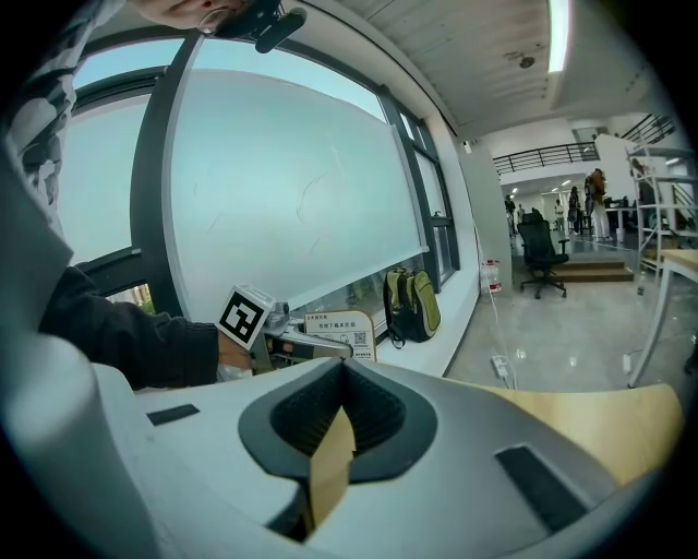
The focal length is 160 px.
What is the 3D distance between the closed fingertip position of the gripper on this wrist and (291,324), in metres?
0.178

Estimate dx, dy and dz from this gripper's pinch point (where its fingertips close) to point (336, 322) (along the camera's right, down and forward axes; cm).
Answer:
(-0.8, 1.7, 15.2)

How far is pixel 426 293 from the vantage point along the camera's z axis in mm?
837

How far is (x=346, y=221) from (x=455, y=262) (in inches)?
73.63

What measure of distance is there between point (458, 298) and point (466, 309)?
0.138m

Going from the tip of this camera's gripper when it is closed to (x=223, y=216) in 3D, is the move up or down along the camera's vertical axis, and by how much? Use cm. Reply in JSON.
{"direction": "up", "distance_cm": 26.7}

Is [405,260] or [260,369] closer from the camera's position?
[260,369]

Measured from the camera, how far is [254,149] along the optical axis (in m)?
0.518

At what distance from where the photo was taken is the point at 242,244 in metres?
0.516

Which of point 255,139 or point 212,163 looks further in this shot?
point 255,139

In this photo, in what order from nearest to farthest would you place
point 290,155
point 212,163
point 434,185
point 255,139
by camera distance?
point 212,163 → point 255,139 → point 290,155 → point 434,185

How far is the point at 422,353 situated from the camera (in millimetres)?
730

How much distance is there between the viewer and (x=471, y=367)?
2.951 ft

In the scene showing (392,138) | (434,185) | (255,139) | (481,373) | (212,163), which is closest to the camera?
(212,163)

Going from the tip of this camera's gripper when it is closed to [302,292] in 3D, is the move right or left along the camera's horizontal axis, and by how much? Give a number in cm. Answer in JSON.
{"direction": "left", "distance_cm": 17.1}

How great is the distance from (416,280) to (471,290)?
1062 millimetres

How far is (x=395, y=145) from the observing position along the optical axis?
121.6 centimetres

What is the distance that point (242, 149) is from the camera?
0.487 meters

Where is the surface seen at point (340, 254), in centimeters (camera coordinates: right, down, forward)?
(-2.5, -11.8, 79.9)

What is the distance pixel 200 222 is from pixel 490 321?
2.162 meters

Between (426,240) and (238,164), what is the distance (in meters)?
1.434

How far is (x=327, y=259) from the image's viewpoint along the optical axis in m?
0.749

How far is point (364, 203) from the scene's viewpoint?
0.923 meters

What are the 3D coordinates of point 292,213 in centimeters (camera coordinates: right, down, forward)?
(-22.0, -27.2, 64.0)

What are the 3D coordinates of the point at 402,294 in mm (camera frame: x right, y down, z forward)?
(297, 80, 827)

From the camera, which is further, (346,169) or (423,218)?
(423,218)

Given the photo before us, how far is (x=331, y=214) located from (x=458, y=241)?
1.912m
